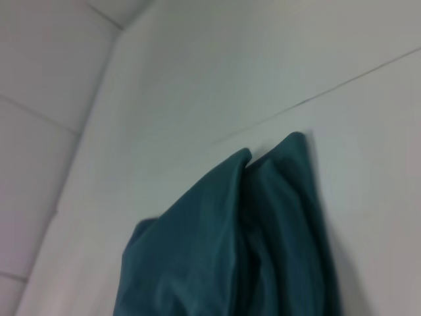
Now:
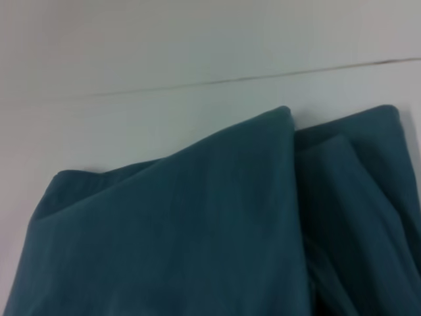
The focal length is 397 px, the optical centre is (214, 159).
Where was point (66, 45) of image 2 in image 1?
[141, 145]
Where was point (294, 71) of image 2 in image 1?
[257, 125]
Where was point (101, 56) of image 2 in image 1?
[159, 147]
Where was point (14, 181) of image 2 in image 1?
[123, 240]
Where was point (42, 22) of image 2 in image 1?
[126, 134]
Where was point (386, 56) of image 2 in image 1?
[301, 102]
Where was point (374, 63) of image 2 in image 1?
[296, 108]
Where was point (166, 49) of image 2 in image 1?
[192, 132]
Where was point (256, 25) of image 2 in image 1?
[237, 101]
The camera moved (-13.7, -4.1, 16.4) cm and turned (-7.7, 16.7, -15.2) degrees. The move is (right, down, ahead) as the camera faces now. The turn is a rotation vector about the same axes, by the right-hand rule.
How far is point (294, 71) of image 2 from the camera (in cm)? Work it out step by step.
Same point in image 1: (257, 125)
Lens distortion: small
Without the rotation = (257, 125) rotated by (7.7, -16.7, 15.2) degrees = (156, 67)
Disparity in x = 156 - 294 = -138 px
Pixels from centre = 156 - 214 = -58 px
Depth = (focal length × move right - pixels from centre × move ahead) / disparity = (397 × (-13.7) - (-58) × 16.4) / (-138) = (-5438.9 - (-951.2)) / (-138) = -4487.7 / (-138) = 32.5 cm
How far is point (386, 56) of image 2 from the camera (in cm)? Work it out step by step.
Same point in image 1: (301, 102)
Lens distortion: small
Without the rotation = (301, 102) rotated by (7.7, -16.7, 15.2) degrees = (205, 58)
Disparity in x = 205 - 386 = -181 px
Pixels from centre = 205 - 214 = -9 px
Depth = (focal length × move right - pixels from centre × move ahead) / disparity = (397 × (-13.7) - (-9) × 16.4) / (-181) = (-5438.9 - (-147.6)) / (-181) = -5291.3 / (-181) = 29.2 cm
